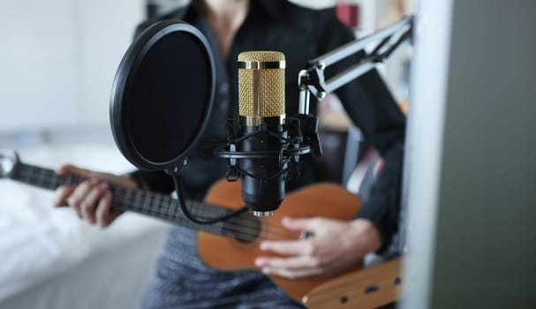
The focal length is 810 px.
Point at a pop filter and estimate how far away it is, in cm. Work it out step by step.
Position in the image: (162, 94)
Edges: (145, 169), (180, 22)
Size in the image = √((180 - 145)² + (169 - 22)²) = 151 px
Physical size ≈ 16.8 cm
Distance from the camera = focal length × physical size / size in the image = 810 × 16.8 / 151 = 90.1 cm
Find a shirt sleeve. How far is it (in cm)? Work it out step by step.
Position in the image: (373, 127)
Edges: (334, 12), (390, 242)
Size in the image = √((390 - 334)² + (242 - 12)²) = 237 px
Physical size ≈ 37.4 cm
Distance from the camera = focal length × physical size / size in the image = 810 × 37.4 / 237 = 127.8 cm
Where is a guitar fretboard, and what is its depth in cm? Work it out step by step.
Position in the image: (135, 199)
Edges: (13, 169), (253, 226)
Size in the image = √((253 - 13)² + (226 - 169)²) = 247 px
Physical size ≈ 37.0 cm
Distance from the camera = focal length × physical size / size in the image = 810 × 37.0 / 247 = 121.3 cm
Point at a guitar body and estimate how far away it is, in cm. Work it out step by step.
Position in the image: (272, 226)
Edges: (198, 247), (360, 205)
Size in the image = √((360 - 198)² + (247 - 205)²) = 167 px
Physical size ≈ 27.4 cm
Distance from the camera = focal length × physical size / size in the image = 810 × 27.4 / 167 = 132.9 cm
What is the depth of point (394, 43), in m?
1.13
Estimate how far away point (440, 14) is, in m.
0.77
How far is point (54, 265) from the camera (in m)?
1.59
